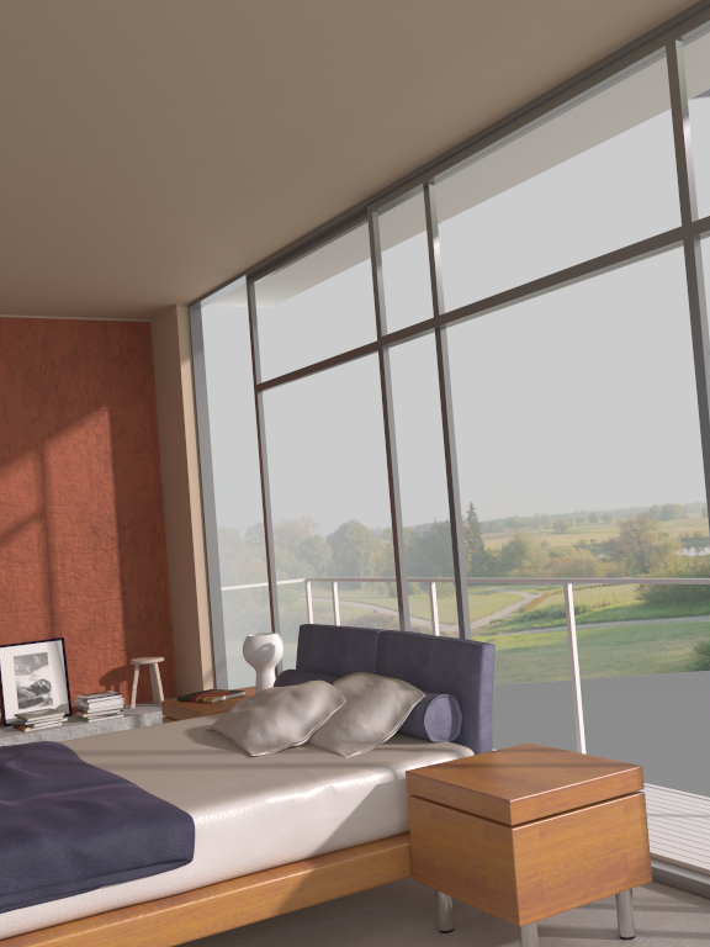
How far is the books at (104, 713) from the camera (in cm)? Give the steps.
Opposite edges: (80, 715), (123, 710)
Real span ≈ 30.0 cm
Span in the image = √((123 - 80)² + (715 - 710)²) = 43 px
Focal length ≈ 1090 px
Distance = focal length · real span / span in the image = 1090 · 30.0 / 43 = 760.5 cm
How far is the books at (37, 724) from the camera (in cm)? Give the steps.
Opposite edges: (14, 726), (65, 719)
Real span ≈ 34.7 cm
Span in the image = √((65 - 14)² + (726 - 719)²) = 51 px
Distance = focal length · real span / span in the image = 1090 · 34.7 / 51 = 741.6 cm
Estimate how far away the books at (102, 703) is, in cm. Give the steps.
Opposite edges: (75, 705), (123, 699)
Real span ≈ 33.9 cm
Span in the image = √((123 - 75)² + (705 - 699)²) = 48 px
Distance = focal length · real span / span in the image = 1090 · 33.9 / 48 = 769.8 cm
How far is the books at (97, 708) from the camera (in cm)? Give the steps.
Opposite edges: (80, 711), (124, 706)
Real span ≈ 30.8 cm
Span in the image = √((124 - 80)² + (711 - 706)²) = 44 px
Distance = focal length · real span / span in the image = 1090 · 30.8 / 44 = 763.0 cm
